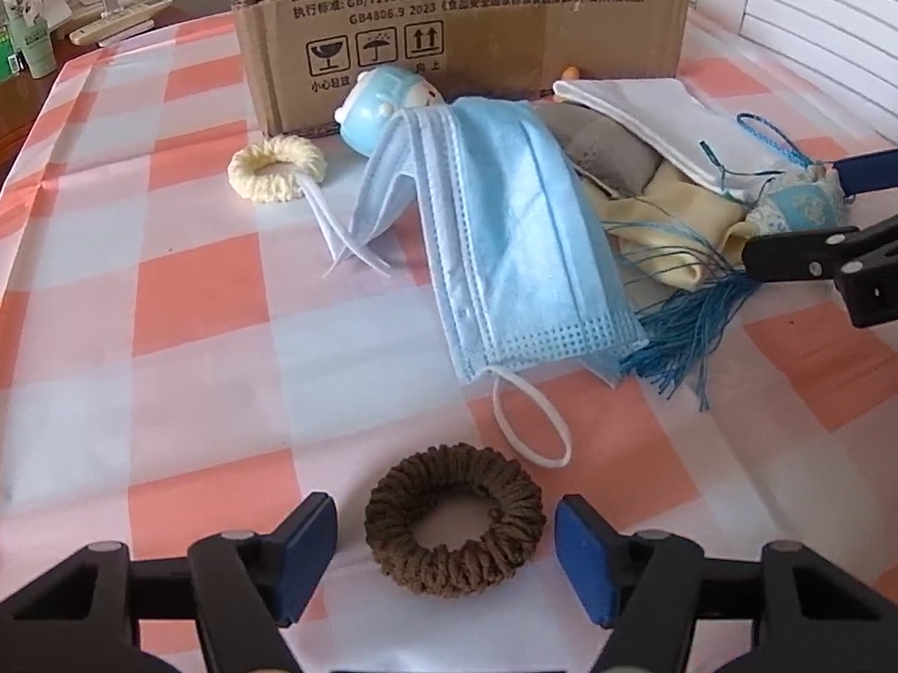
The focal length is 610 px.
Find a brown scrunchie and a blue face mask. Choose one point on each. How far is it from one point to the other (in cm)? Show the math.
Brown scrunchie: at (434, 475), depth ≈ 15.2 cm
Blue face mask: at (524, 272), depth ≈ 18.4 cm
Gap across the image ≈ 6.2 cm
Depth gap = 18.4 - 15.2 = 3.2 cm
Total distance = √(gap across the image² + depth gap²) = √(6.2² + 3.2²) = 7.0 cm
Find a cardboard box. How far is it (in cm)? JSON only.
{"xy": [488, 3], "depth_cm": 26.6}
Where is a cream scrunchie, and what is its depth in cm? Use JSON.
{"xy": [292, 154], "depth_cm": 26.9}
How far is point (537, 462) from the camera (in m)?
0.175
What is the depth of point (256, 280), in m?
0.229
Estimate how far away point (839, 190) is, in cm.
23.7
